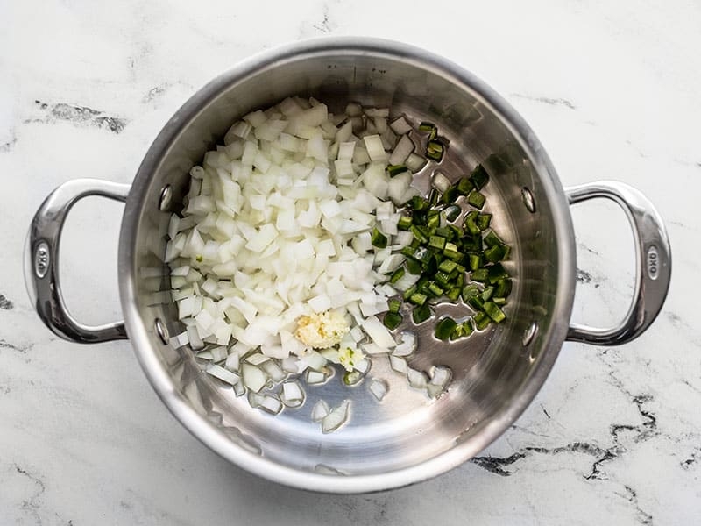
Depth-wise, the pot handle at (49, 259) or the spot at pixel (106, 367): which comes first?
pot handle at (49, 259)
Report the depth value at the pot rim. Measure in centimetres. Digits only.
57.7
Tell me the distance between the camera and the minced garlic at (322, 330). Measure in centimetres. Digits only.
62.8
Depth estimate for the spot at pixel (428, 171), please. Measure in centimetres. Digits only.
66.4
